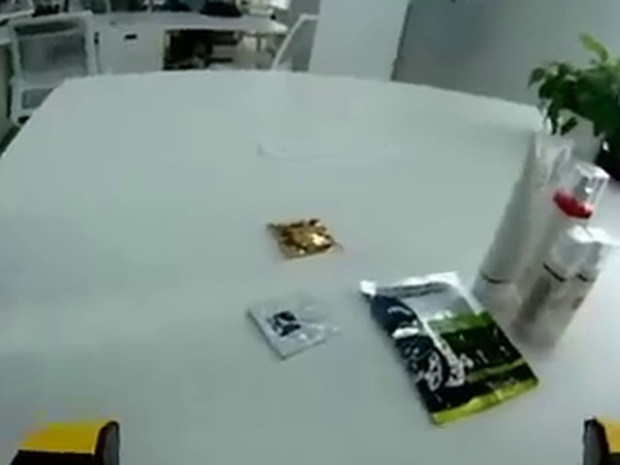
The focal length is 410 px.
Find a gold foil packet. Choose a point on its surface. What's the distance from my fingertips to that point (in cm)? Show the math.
Where the fingertips would meet: pixel (339, 396), depth ~ 12.4 cm
Gold foil packet: pixel (304, 237), depth ~ 44.5 cm
Forward = object depth - fingertip depth = 44.5 - 12.4 = 32.1 cm
Right of the fingertips ~ -4.5 cm
Down from the fingertips ~ -5.4 cm
Distance = sqrt(forward**2 + right**2 + down**2) = sqrt(32.1**2 + (-4.5)**2 + (-5.4)**2) = 32.9 cm
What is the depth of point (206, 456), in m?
0.223
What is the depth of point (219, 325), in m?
0.319
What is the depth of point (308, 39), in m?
2.707
